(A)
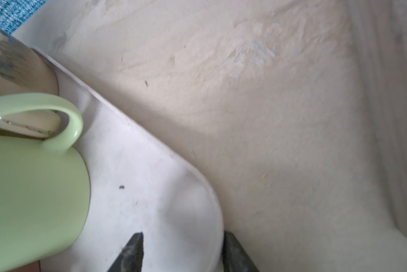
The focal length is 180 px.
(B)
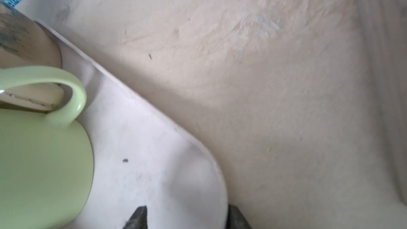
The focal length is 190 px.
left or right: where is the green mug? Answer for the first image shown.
left

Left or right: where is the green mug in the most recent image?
left

